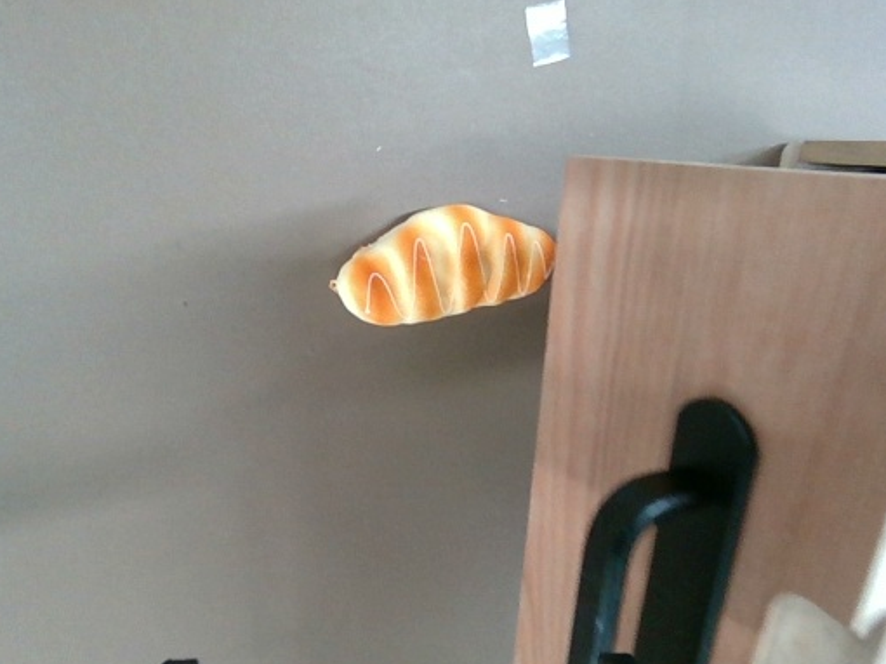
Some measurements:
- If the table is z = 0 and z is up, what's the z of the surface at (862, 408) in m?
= 0.296
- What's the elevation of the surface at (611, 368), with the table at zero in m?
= 0.210
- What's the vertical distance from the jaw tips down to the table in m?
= 0.267
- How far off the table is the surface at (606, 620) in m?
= 0.269
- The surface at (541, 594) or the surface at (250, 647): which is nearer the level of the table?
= surface at (250, 647)
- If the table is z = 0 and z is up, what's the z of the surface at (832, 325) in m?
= 0.283
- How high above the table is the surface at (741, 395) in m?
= 0.263
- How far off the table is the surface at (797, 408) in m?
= 0.280
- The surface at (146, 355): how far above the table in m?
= 0.000
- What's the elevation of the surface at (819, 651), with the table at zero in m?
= 0.301
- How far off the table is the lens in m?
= 0.395
